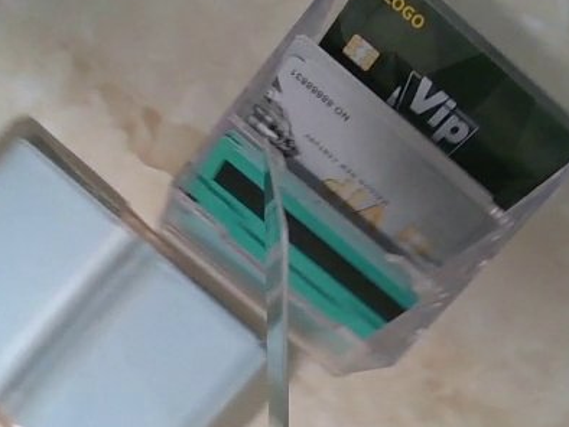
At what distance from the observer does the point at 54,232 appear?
9.20 inches

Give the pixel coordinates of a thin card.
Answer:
[278,297]

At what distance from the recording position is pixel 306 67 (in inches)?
7.54

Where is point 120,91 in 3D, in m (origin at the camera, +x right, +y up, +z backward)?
(-0.070, 0.051, -0.246)

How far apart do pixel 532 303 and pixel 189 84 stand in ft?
0.588

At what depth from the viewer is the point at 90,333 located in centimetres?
23.1

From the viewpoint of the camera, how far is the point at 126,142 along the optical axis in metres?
0.245

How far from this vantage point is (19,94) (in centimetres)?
24.3

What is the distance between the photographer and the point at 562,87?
0.257 m

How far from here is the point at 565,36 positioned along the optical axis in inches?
10.16

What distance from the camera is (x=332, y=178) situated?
0.677 feet

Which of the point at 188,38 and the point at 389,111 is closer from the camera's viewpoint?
the point at 389,111

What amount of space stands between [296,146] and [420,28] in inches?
2.23

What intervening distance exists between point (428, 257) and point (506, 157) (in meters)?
0.042

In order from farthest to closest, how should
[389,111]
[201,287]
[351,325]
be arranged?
[201,287] > [351,325] > [389,111]

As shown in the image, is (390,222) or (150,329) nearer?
(390,222)

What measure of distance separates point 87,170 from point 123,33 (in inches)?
2.37

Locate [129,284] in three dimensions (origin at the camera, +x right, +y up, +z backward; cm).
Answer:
(-6.4, -3.0, -23.4)
